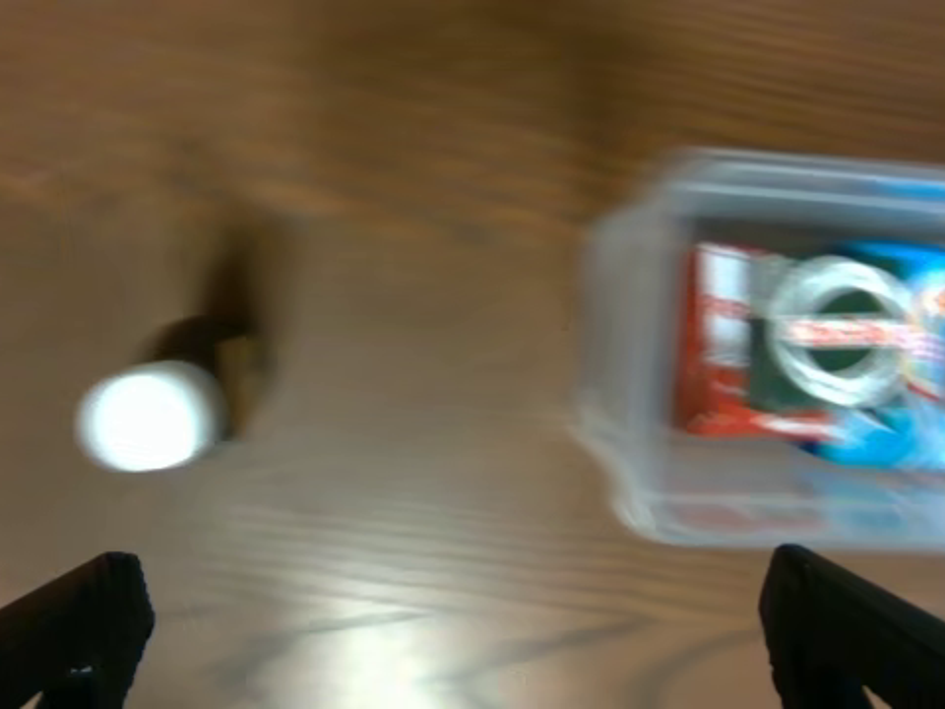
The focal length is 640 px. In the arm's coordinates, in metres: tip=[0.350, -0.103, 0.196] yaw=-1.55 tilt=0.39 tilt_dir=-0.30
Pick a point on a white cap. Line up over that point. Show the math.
White cap: at (152, 410)
Going straight down, the gripper lands at: (381, 388)
Offset right in the picture: about -0.069 m
Offset up in the picture: about 0.010 m (measured in the arm's xy plane; from this camera angle, the point appears below the landing spot)
Picture right, in the arm's axes = (cos(yaw), sin(yaw)) = (cos(-1.55), sin(-1.55)) = (0.021, -1.000)
Picture up, in the arm's axes = (-sin(yaw), cos(yaw)) = (1.000, 0.021)
Move = offset right * picture right + offset up * picture up = -0.069 * (0.021, -1.000) + 0.010 * (1.000, 0.021) = (0.009, 0.069) m
Target = tip + move = (0.350, -0.103) + (0.009, 0.069) = (0.359, -0.034) m
Length of the move = sqrt(0.009^2 + 0.069^2) = 0.070 m
Lined up before moving (within 0.02 m)? 0.070 >= 0.02, so no
